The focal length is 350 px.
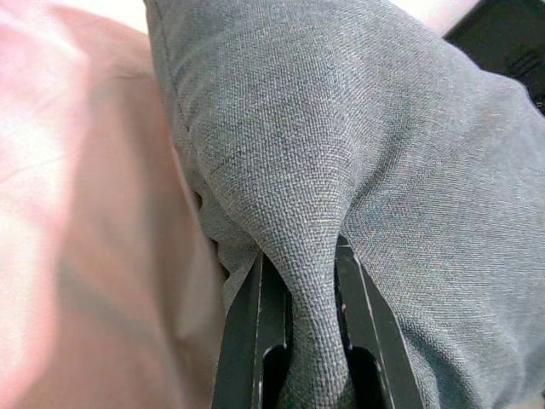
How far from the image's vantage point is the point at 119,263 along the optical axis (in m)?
0.15

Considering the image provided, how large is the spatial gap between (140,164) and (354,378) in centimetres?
14.7

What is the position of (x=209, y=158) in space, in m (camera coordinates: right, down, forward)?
(-0.017, -0.012, 0.092)

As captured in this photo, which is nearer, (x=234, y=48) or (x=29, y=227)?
(x=234, y=48)

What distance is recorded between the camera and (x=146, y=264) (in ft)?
0.51

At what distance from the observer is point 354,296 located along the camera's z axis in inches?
2.82

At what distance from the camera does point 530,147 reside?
159mm

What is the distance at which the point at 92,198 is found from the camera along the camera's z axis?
0.523ft

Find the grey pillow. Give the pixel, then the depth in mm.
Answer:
(358, 153), 100 mm

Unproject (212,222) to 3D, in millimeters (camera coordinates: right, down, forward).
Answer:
(-23, 8, 131)

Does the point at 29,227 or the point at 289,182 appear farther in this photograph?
the point at 29,227

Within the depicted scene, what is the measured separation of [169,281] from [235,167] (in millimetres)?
91

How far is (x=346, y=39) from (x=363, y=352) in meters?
0.09

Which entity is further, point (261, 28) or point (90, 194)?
point (90, 194)

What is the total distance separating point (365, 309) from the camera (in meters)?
0.07

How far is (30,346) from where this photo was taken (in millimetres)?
126

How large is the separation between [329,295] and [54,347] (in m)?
0.12

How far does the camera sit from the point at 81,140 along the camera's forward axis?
171 millimetres
